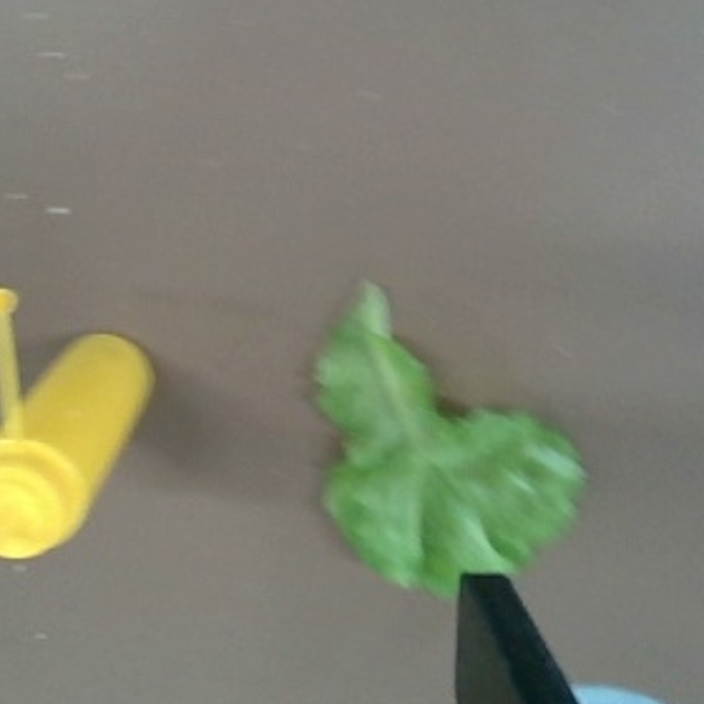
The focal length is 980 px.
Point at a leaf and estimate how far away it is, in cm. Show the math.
Position in the image: (436, 499)
Edges: (319, 384), (534, 553)
Apparent size = √((534 - 319)² + (553 - 384)²) = 273 px
Physical size ≈ 14.2 cm
Depth = focal length · physical size / apparent size = 980 · 14.2 / 273 = 51.0 cm
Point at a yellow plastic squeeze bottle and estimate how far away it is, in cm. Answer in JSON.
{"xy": [28, 486], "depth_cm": 35.7}
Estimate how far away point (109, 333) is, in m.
0.501
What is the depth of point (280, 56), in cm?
46.5
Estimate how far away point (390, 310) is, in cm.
48.4
